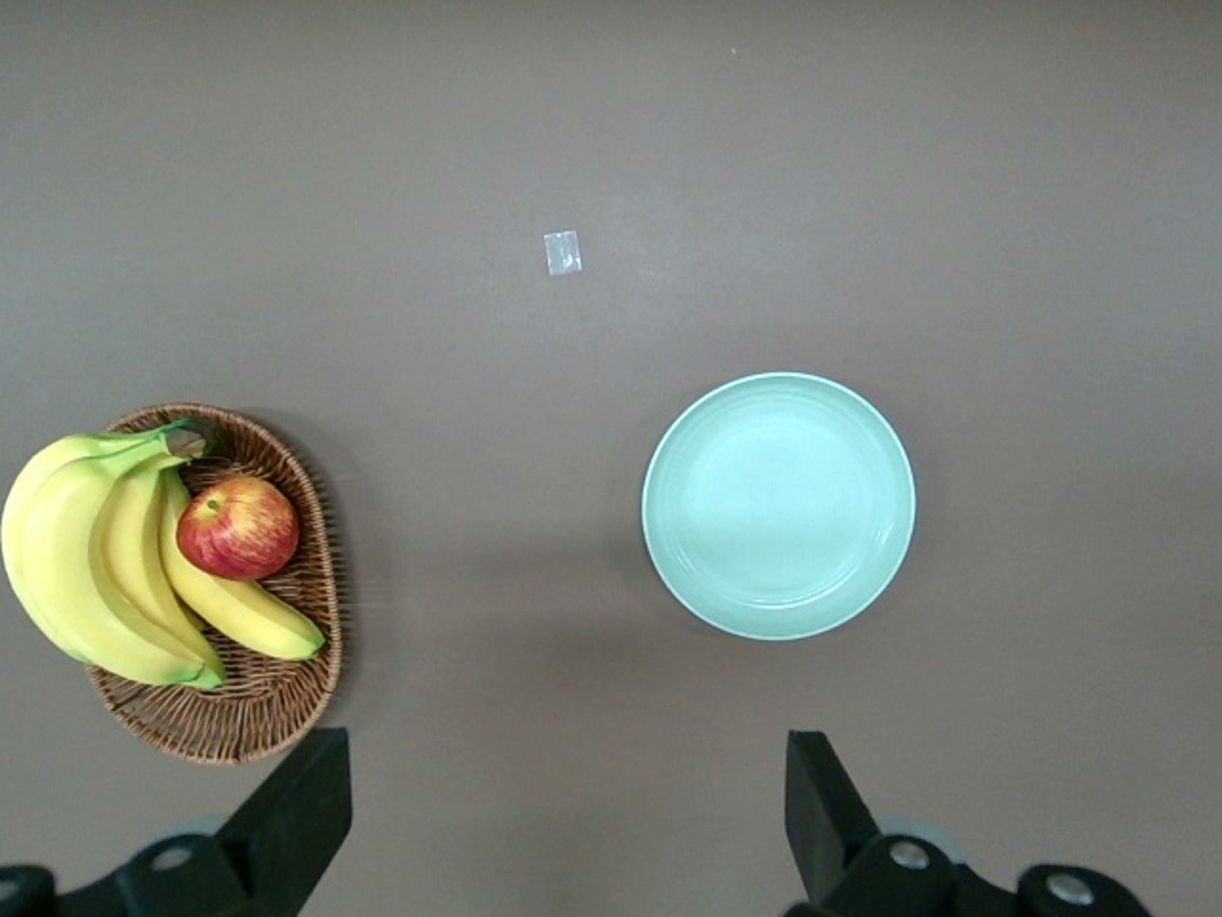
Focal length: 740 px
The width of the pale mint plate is 19.6 centimeters.
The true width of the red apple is 7.2 centimeters.
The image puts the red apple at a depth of 51.0 centimeters.
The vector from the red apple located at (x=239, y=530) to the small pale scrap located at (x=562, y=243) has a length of 30.5 centimeters.
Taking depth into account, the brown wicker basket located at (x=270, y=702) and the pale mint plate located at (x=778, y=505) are 42.3 centimeters apart.
